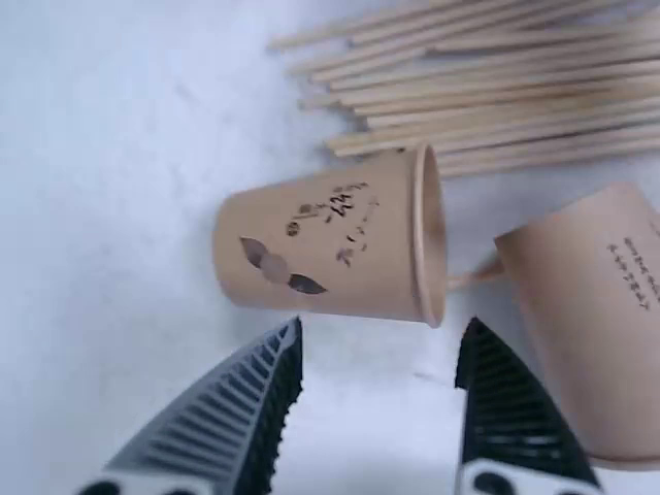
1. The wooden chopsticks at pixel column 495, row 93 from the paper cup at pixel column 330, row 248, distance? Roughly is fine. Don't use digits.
one hundred nine millimetres
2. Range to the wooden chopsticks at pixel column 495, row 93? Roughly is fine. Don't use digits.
two hundred seven millimetres
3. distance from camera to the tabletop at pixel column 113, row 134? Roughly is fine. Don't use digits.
two hundred forty-three millimetres
